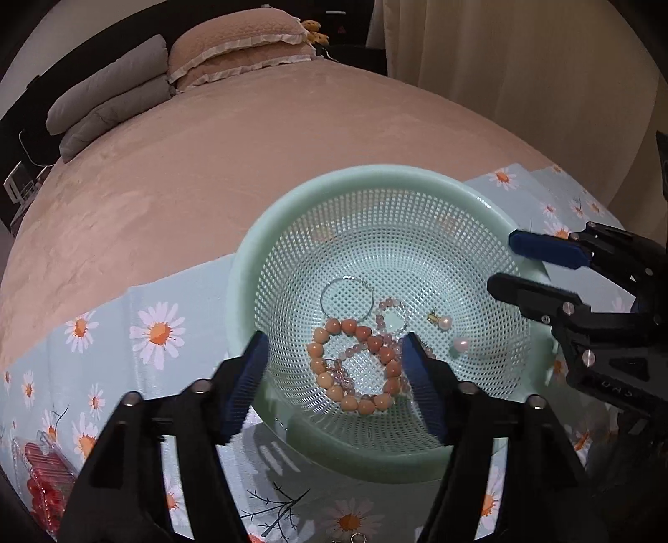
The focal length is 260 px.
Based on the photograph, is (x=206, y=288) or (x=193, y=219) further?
(x=193, y=219)

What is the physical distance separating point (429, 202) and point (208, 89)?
0.98m

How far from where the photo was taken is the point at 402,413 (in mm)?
154

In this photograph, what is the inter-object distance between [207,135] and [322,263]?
393 mm

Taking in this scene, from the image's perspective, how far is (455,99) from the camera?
3.235 feet

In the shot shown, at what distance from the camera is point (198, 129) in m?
0.43

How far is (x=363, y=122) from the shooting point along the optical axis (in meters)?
0.41

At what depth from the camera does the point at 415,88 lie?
64.3 centimetres

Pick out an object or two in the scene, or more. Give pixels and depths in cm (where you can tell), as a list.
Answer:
- thin silver hoop [324, 297]
- orange bead bracelet [349, 403]
- pink bedspread [251, 146]: 36.1 cm
- pink bead bracelet [380, 320]
- mint-green mesh basket [376, 176]
- daisy cloth [159, 334]: 18.2 cm

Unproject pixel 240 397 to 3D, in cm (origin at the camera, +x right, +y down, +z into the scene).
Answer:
(-3.3, 4.4, 7.9)

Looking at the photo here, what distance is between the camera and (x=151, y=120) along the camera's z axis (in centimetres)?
56.2

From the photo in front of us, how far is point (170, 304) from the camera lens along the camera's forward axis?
0.653ft

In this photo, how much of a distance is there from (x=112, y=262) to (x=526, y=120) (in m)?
1.33

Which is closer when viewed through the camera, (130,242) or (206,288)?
(206,288)

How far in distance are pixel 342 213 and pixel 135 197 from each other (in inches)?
13.15

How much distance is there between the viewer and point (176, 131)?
0.45m

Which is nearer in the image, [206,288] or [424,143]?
[206,288]

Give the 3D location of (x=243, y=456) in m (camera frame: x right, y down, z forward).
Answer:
(-0.064, 0.130, 0.138)
